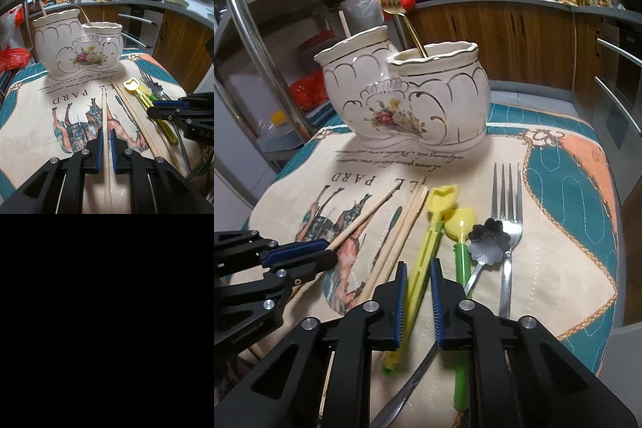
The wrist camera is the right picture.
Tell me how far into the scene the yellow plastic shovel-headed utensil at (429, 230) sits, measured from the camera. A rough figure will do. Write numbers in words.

fourteen centimetres

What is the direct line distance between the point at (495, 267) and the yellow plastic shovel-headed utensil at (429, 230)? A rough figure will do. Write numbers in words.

five centimetres

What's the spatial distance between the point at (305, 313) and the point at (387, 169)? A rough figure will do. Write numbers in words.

fifteen centimetres

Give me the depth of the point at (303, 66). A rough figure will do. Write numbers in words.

fifty-one centimetres

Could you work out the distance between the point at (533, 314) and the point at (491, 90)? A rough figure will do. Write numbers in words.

one hundred sixty-one centimetres

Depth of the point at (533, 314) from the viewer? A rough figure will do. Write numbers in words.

ten centimetres

